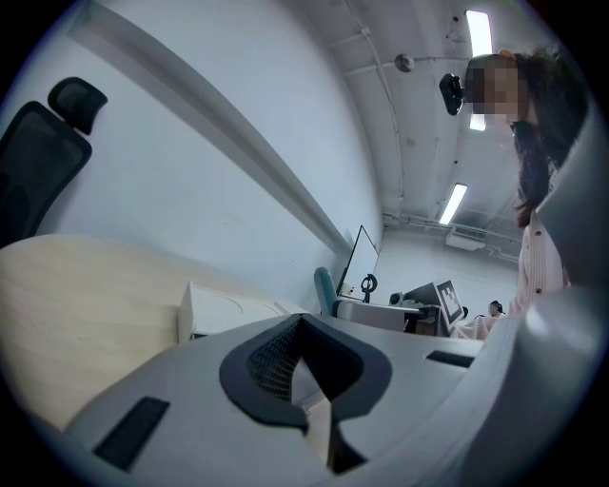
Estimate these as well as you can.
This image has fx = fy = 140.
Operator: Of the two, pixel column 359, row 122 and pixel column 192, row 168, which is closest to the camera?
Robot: Looks like pixel column 192, row 168.
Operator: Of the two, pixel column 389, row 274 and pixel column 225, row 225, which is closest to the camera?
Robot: Looks like pixel column 225, row 225.
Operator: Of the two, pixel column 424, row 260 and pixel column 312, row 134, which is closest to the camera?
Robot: Looks like pixel column 312, row 134.
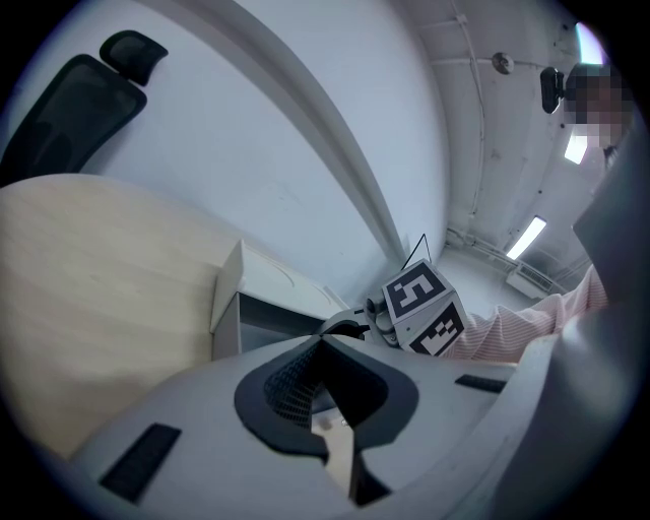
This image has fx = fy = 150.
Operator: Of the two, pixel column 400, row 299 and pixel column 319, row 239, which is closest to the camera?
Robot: Looks like pixel column 400, row 299.
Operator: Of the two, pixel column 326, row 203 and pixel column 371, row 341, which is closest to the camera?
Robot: Looks like pixel column 371, row 341.
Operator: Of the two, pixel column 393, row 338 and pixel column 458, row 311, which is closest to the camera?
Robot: Looks like pixel column 458, row 311.
